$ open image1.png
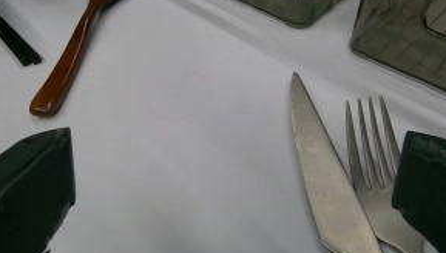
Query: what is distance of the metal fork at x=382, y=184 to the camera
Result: 153 mm.
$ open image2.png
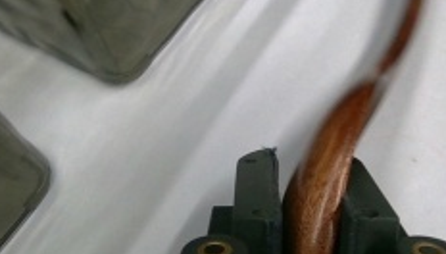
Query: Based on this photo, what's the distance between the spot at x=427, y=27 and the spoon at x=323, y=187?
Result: 94 mm.
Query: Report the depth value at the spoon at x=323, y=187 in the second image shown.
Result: 81 mm.
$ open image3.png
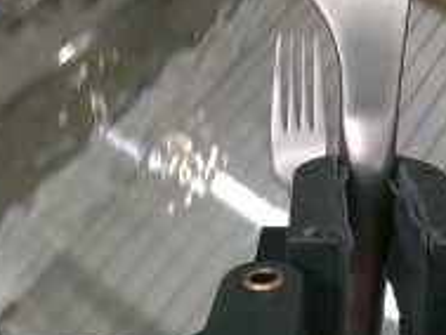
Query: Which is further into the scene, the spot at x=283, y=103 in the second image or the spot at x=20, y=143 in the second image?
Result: The spot at x=283, y=103 in the second image.
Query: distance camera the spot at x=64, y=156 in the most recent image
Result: 204 mm.
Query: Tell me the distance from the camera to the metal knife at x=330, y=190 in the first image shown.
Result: 150 mm.
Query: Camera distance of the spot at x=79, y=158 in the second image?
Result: 131 mm.
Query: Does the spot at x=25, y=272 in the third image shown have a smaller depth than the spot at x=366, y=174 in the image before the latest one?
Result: No.
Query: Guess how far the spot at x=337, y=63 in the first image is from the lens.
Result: 201 mm.
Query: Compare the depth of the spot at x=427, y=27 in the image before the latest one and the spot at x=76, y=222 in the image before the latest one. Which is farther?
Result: The spot at x=427, y=27 in the image before the latest one.
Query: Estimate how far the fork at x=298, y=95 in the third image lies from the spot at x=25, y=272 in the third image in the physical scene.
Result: 134 mm.
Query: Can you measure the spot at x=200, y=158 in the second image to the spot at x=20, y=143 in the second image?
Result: 48 mm.
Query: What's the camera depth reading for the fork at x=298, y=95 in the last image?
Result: 236 mm.
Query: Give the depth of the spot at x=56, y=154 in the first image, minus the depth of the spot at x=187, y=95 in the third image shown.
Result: -159 mm.
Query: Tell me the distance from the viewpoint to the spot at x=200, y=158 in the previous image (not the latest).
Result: 127 mm.
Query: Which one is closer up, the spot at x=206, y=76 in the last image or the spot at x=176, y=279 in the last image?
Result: The spot at x=176, y=279 in the last image.
